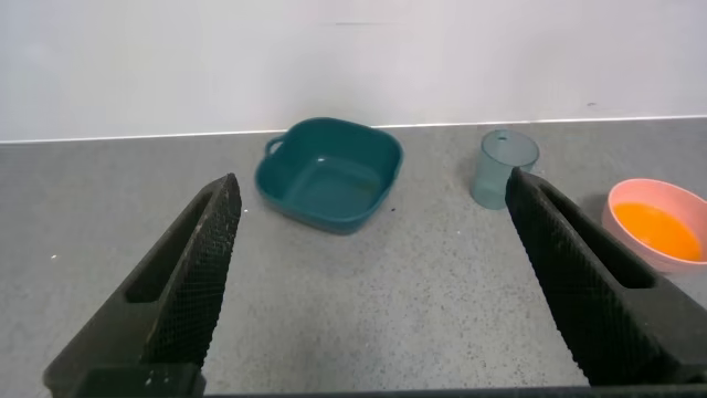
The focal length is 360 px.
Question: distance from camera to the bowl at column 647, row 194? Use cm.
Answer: 54.0

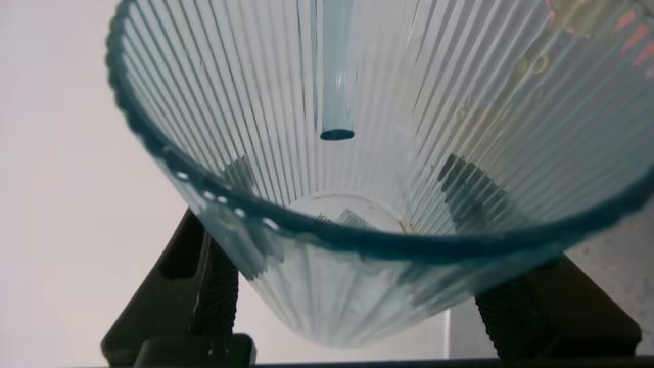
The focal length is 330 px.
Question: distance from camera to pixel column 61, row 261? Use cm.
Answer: 40.9

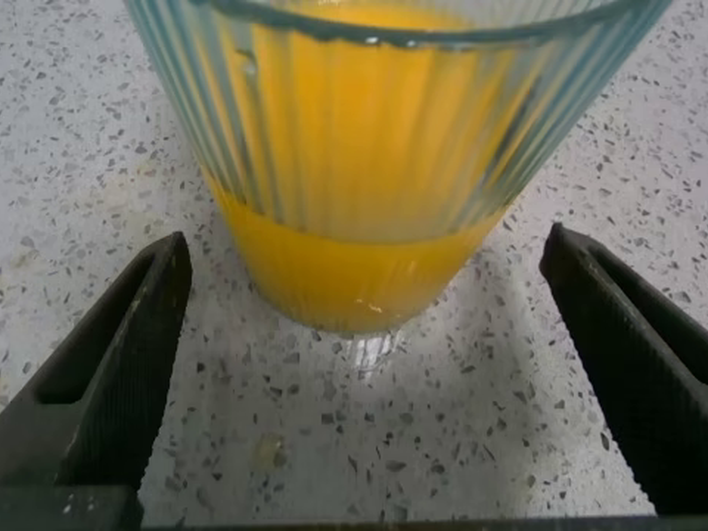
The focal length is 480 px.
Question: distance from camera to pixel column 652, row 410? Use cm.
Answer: 8.3

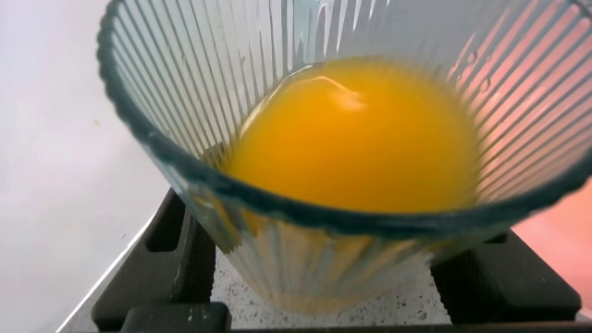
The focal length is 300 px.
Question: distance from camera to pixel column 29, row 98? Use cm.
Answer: 25.1

